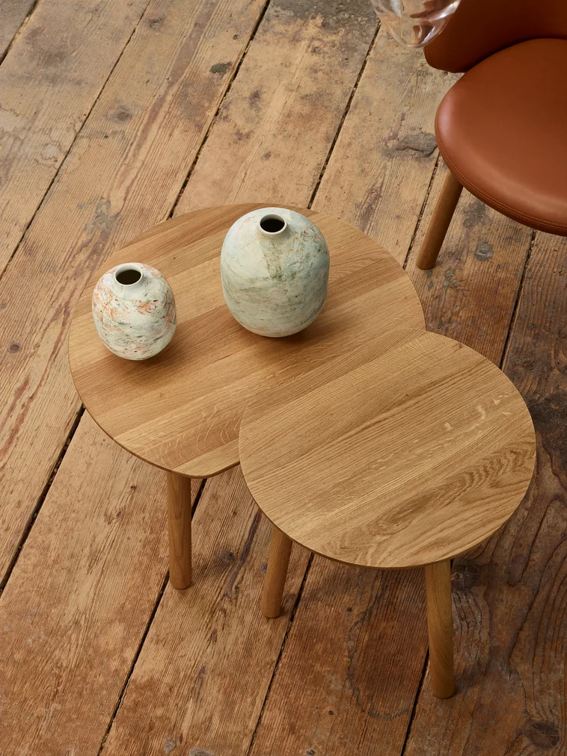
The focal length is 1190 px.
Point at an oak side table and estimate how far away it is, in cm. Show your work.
Location: (221, 351)
Edges: (111, 435), (369, 239)
Size in pixels = sqrt((369 - 111)^2 + (435 - 239)^2) = 324 px
True size: about 51.2 cm
Depth = focal length * true size / size in pixels = 1190 * 51.2 / 324 = 188.0 cm
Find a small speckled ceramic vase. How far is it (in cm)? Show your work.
Location: (274, 270)
Edges: (270, 207), (277, 335)
Size in pixels = sqrt((277 - 270)^2 + (335 - 207)^2) = 128 px
True size: about 19.1 cm
Depth = focal length * true size / size in pixels = 1190 * 19.1 / 128 = 177.6 cm
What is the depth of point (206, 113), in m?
2.703
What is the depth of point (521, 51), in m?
2.186
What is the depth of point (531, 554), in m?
2.151
